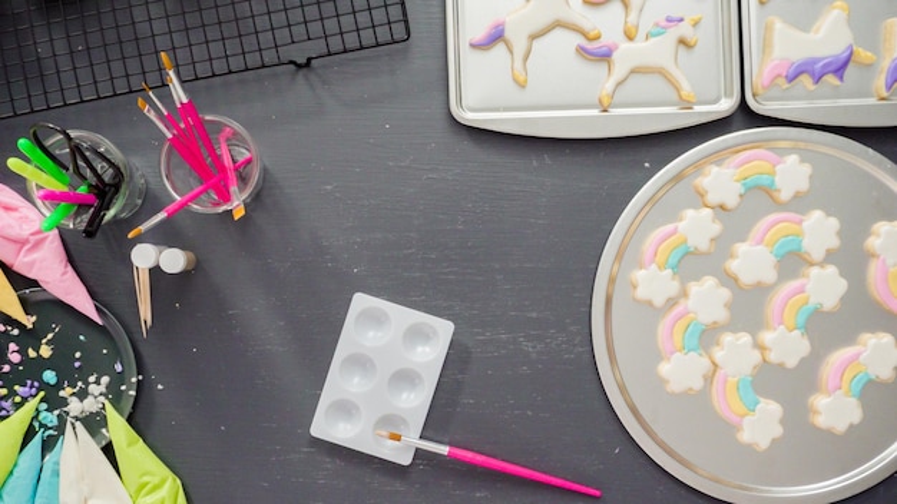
Find the true width of the clear plastic cup near <192, 179>. (Unit: centimetres) Tell me briefly. Around 7.9 centimeters, I'd say.
Across, is the white plastic paint palette bigger than 6 centimeters? yes
How far off is the clear plastic cup near <192, 179> from whoever took this picture in centimetres? Tell me briefly. Looks like 97.8 centimeters.
Can I get the width of the pink paintbrush near <487, 463> in centimetres? Tell me briefly. 0.7 centimeters, roughly.
